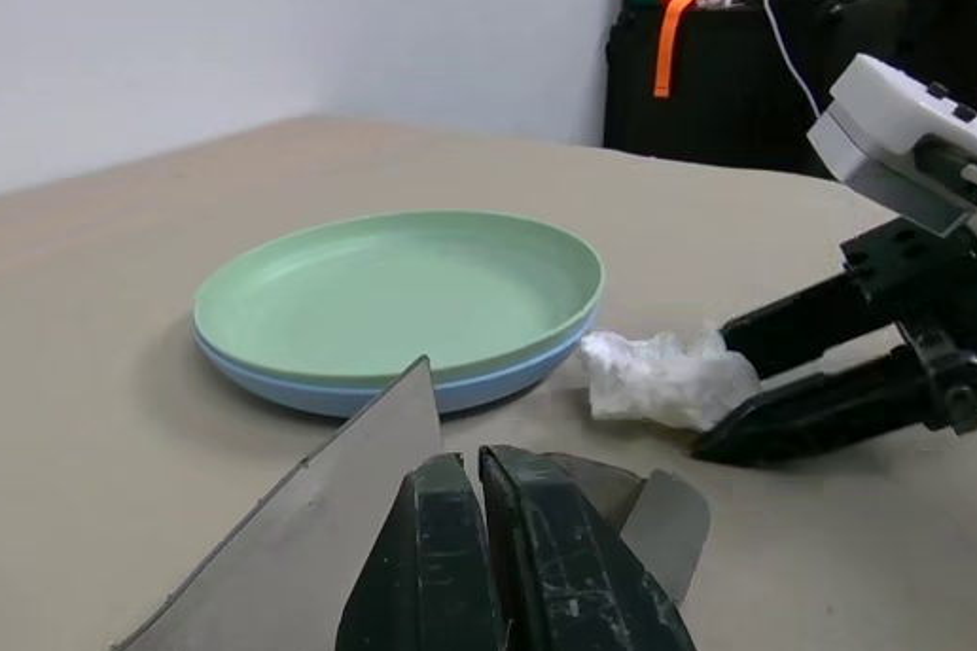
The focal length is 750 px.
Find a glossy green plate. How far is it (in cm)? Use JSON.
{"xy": [337, 303], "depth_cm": 37.8}
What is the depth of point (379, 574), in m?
0.074
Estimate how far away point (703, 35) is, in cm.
105.8
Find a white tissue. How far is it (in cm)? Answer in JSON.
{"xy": [657, 379], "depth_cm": 26.5}
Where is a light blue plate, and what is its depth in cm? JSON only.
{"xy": [478, 390], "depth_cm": 28.0}
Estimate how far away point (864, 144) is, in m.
0.191
